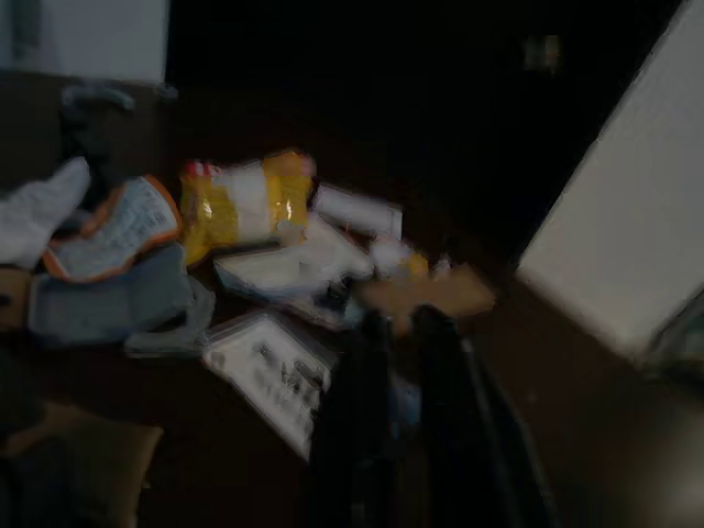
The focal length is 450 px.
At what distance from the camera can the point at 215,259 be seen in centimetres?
33.2

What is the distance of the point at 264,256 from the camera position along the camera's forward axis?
0.34 m

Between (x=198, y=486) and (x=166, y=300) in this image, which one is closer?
(x=198, y=486)

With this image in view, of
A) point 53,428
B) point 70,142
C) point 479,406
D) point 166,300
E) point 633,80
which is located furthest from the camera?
point 633,80

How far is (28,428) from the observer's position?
0.651 feet

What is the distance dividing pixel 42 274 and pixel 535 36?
35.56 inches

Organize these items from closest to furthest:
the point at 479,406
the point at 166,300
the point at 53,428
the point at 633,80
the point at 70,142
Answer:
1. the point at 479,406
2. the point at 53,428
3. the point at 166,300
4. the point at 70,142
5. the point at 633,80

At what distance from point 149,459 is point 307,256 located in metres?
0.18

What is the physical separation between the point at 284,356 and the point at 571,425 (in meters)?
0.20

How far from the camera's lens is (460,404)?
0.08m

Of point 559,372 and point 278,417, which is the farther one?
point 559,372

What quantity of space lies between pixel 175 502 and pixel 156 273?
0.14 metres

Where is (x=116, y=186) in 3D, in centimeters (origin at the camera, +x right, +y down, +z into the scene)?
(-17.4, -5.3, 32.6)

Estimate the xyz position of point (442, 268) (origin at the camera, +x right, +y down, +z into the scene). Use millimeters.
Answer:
(80, 9, 413)

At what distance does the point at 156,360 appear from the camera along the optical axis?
9.94 inches

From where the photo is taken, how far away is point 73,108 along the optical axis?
47.5 centimetres

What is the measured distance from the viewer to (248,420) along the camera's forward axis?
0.784 ft

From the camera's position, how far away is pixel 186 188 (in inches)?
13.76

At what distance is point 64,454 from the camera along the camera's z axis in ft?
0.52

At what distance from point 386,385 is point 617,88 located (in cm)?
103.1

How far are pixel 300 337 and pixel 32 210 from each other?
18.3 centimetres

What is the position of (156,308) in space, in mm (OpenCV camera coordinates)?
(-120, 30, 270)

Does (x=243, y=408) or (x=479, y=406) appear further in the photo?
(x=243, y=408)
